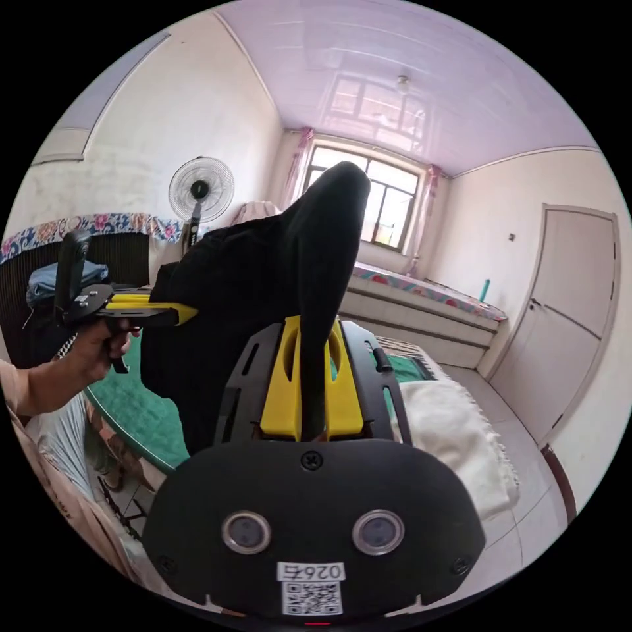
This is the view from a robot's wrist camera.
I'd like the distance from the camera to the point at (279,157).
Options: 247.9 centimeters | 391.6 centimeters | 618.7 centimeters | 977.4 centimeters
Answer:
391.6 centimeters
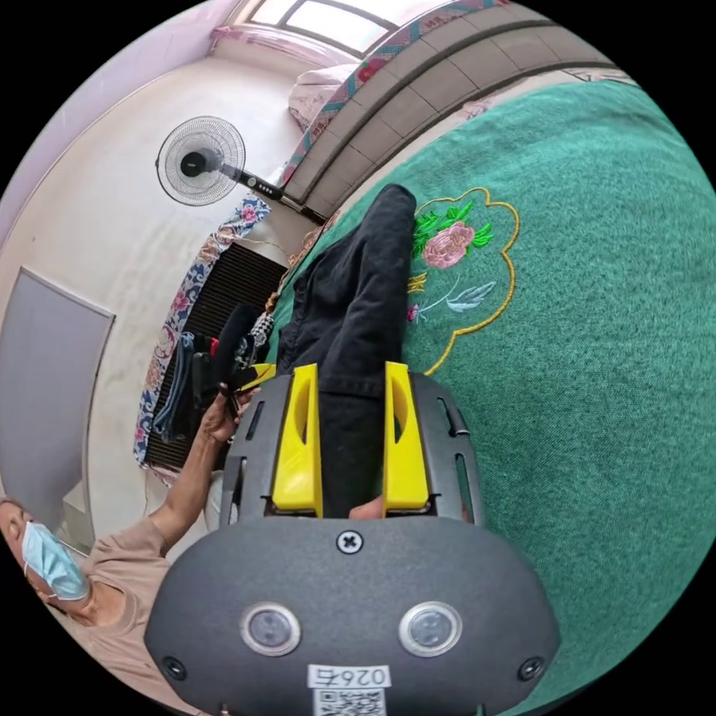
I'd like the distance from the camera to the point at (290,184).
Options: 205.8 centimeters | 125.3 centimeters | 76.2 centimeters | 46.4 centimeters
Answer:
205.8 centimeters
